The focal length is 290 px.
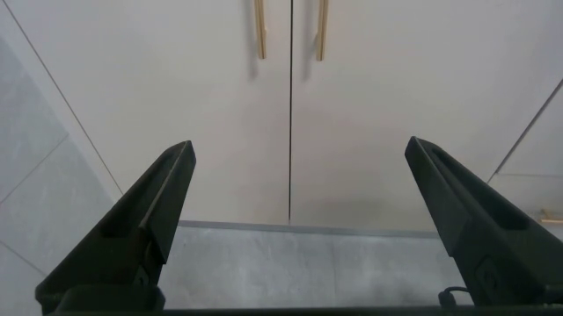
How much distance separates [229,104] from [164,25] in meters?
0.14

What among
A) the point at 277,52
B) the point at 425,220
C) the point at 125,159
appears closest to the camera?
the point at 277,52

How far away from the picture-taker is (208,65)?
0.41 meters

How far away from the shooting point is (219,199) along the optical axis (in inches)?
24.62

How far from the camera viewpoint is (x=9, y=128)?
417 millimetres

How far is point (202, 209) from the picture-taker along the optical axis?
2.128 feet

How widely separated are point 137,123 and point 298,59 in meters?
0.30

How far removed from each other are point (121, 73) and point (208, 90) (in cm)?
13.1

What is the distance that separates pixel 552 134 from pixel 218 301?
0.73 metres

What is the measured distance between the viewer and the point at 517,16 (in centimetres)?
35.2

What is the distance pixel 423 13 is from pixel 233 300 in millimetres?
658

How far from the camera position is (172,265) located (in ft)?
2.33

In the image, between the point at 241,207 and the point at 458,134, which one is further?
the point at 241,207

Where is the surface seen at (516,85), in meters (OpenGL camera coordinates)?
(0.354, 0.114, -0.417)

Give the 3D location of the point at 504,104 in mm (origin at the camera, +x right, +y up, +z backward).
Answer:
(353, 91, -439)

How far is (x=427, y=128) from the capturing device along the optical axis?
0.48 meters

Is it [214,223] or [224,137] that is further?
[214,223]

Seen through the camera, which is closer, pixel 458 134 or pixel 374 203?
pixel 458 134

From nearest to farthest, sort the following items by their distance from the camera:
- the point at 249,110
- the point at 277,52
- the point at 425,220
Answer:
the point at 277,52 < the point at 249,110 < the point at 425,220

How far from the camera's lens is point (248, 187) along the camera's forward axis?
0.59m

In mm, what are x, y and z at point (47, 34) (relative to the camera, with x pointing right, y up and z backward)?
(-328, 178, -390)

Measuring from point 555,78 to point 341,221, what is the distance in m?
0.45

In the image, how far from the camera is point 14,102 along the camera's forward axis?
422mm
